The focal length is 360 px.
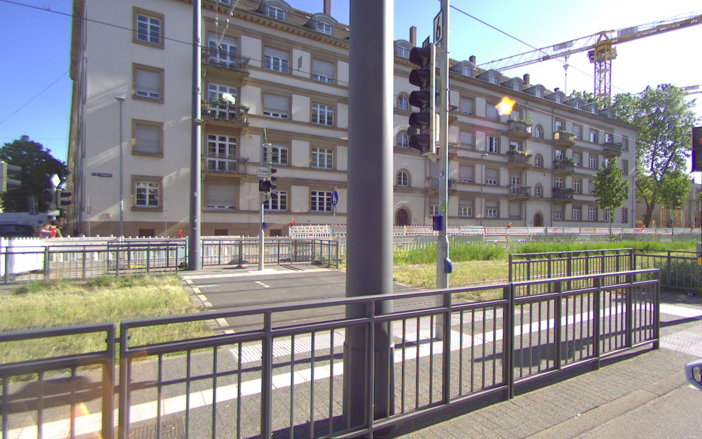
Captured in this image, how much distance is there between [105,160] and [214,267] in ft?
44.4

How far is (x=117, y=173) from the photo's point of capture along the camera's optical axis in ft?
67.8

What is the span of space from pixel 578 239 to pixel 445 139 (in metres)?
19.6

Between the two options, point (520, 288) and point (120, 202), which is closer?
point (520, 288)

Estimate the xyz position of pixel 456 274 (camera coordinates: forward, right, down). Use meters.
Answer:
(10.69, 3.06, 1.50)

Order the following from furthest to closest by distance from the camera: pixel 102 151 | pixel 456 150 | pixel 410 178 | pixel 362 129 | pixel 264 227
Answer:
pixel 456 150 → pixel 410 178 → pixel 264 227 → pixel 102 151 → pixel 362 129

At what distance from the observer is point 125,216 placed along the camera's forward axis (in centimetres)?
2093

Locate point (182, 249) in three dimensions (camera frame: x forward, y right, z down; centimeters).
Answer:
(1208, -574, 88)

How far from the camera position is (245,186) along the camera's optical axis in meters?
24.3

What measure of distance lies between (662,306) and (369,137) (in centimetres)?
716

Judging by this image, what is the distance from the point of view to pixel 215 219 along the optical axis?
2332 centimetres

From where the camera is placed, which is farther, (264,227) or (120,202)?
(264,227)

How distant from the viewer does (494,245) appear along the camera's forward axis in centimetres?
1733

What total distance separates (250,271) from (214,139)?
15191mm

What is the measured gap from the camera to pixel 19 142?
44.7 metres

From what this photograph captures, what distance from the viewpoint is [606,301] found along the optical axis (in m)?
7.11

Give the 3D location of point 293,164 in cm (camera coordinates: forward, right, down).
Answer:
(2589, -431, -399)

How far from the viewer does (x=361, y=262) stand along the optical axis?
12.4 metres

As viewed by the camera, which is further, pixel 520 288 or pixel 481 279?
pixel 481 279

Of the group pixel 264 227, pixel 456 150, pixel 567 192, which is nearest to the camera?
pixel 264 227

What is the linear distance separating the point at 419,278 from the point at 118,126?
65.3ft

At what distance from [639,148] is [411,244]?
5692 centimetres

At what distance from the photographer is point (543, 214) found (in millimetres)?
40795
